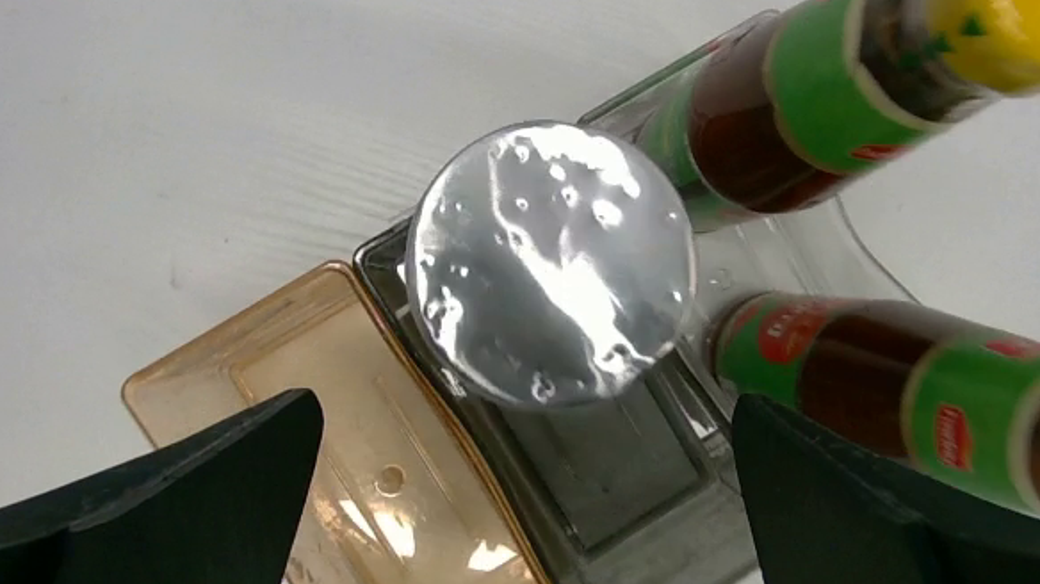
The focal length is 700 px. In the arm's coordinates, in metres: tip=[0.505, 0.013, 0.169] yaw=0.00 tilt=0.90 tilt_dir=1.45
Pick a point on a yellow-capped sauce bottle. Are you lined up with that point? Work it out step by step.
Yellow-capped sauce bottle: pixel (1008, 4)
Going straight down, the gripper lands at: (525, 405)
Error right in the picture ≈ 0.061 m
Error up in the picture ≈ 0.063 m
Picture right, in the arm's axes = (cos(yaw), sin(yaw)) = (cos(0.00), sin(0.00)) = (1.000, 0.000)
Picture up, in the arm's axes = (-sin(yaw), cos(yaw)) = (0.000, 1.000)
Move = error right * picture right + error up * picture up = 0.061 * (1.000, 0.000) + 0.063 * (0.000, 1.000) = (0.061, 0.063) m
Goal = tip + move = (0.505, 0.013) + (0.061, 0.063) = (0.566, 0.076) m
Length of the move = sqrt(0.061^2 + 0.063^2) = 0.088 m
Lined up (within 0.02 m)? 0.088 >= 0.02, so no
